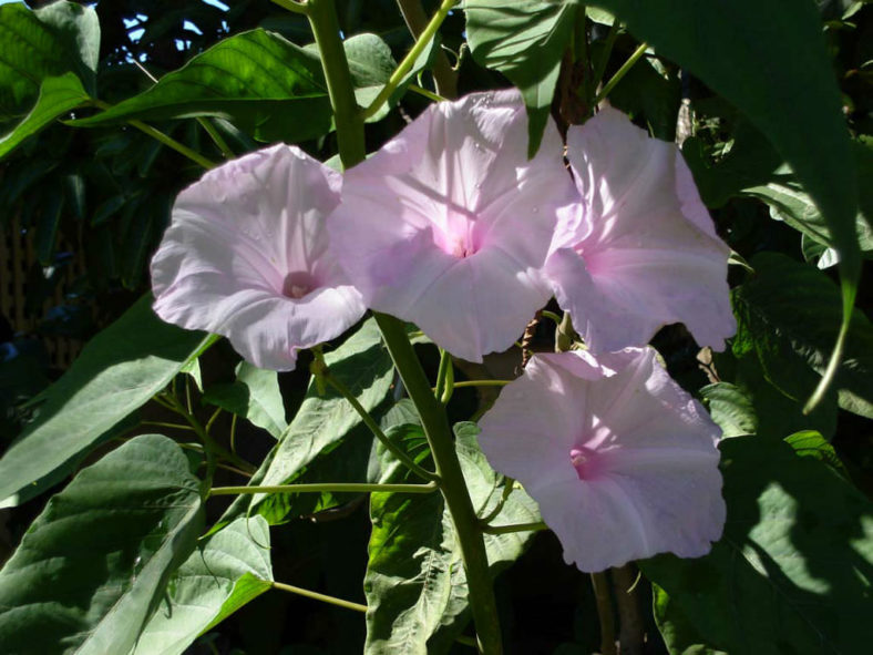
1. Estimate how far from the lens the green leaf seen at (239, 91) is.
48.9 centimetres.
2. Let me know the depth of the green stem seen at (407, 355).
51.1 centimetres.
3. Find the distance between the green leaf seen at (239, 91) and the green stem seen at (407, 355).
11.9 centimetres.
